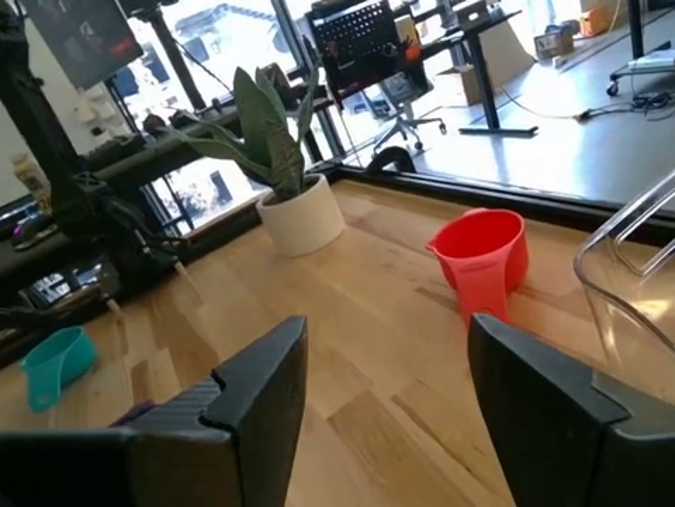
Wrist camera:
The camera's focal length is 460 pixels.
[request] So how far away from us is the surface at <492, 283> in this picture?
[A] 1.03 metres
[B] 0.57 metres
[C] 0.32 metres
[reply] C
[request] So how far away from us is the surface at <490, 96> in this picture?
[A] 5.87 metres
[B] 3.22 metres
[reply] B
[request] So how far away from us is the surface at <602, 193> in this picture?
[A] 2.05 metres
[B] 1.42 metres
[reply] A
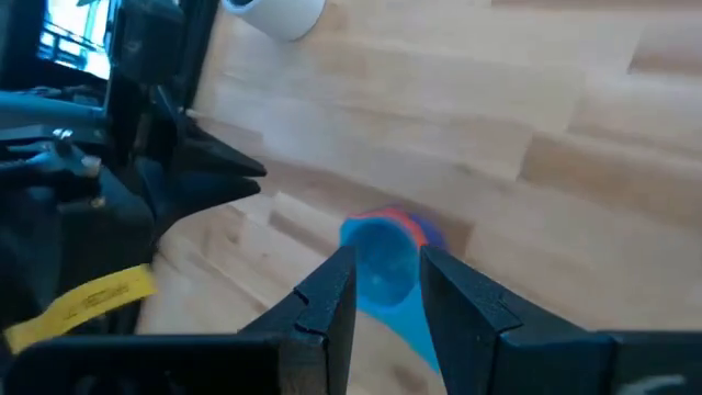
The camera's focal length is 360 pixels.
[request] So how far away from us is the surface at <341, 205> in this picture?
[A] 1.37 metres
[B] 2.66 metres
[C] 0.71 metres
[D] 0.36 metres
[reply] D
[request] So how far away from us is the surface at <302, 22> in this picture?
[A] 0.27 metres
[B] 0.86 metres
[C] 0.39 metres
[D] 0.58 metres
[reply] C
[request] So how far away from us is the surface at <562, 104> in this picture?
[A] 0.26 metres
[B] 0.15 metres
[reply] A
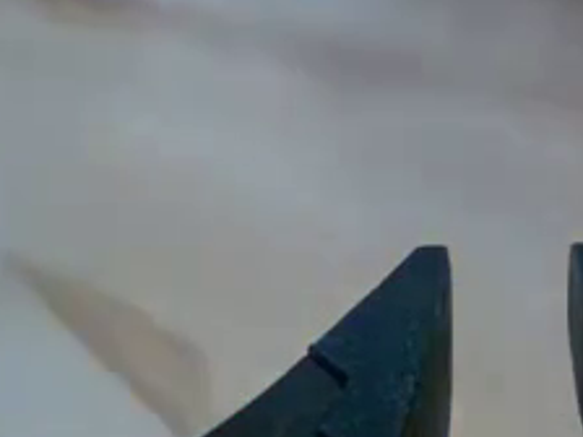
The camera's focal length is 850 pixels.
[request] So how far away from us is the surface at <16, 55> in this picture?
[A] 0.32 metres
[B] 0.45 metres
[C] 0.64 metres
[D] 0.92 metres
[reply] A
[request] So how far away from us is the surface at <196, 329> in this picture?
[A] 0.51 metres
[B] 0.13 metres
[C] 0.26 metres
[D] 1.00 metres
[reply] C
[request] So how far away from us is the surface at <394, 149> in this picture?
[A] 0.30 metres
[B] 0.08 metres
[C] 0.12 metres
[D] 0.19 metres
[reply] D
